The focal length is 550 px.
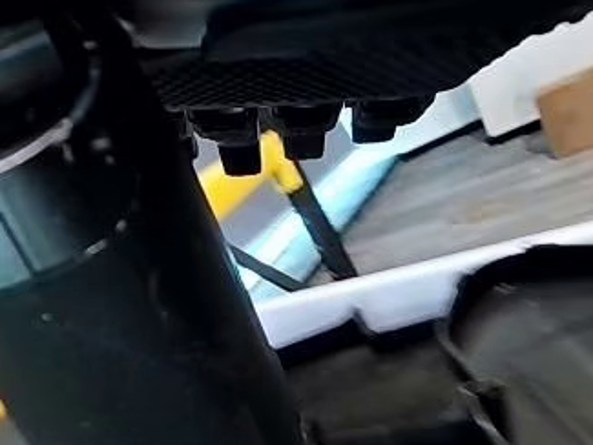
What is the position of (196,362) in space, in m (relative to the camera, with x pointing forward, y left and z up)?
(0.063, 0.012, -0.017)

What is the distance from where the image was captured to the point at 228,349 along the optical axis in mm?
67

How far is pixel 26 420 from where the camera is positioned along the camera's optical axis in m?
0.06

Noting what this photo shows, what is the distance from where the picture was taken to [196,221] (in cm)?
6.6

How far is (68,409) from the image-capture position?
59 millimetres

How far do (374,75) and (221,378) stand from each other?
0.146 feet

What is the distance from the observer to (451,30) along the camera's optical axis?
6.7 cm

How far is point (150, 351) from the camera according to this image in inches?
2.36

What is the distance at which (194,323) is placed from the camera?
0.06 meters

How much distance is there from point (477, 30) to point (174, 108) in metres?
0.04

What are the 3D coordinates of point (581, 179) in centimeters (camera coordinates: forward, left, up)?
(157.3, -75.1, 10.4)

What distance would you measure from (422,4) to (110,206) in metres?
0.04

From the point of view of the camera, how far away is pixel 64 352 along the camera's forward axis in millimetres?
57

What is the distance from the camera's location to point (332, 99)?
0.08 metres

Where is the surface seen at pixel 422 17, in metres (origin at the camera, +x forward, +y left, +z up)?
(0.064, -0.013, 0.021)

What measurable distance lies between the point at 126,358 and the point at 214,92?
3.9 cm

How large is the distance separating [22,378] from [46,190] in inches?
0.85
